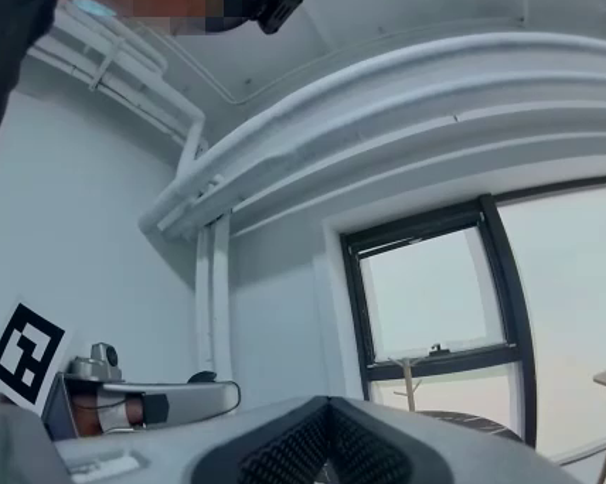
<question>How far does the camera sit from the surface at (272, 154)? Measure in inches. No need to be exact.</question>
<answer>It's about 42 inches away.</answer>
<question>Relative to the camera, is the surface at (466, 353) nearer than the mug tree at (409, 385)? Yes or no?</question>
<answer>no</answer>
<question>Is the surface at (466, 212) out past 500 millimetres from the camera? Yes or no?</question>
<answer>yes</answer>
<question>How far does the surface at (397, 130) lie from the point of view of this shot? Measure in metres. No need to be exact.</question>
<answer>Approximately 0.90 metres.</answer>
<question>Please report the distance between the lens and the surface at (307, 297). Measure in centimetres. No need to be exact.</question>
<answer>Depth: 111 centimetres.</answer>
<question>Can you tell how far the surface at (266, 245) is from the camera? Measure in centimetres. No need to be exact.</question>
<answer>140 centimetres.</answer>
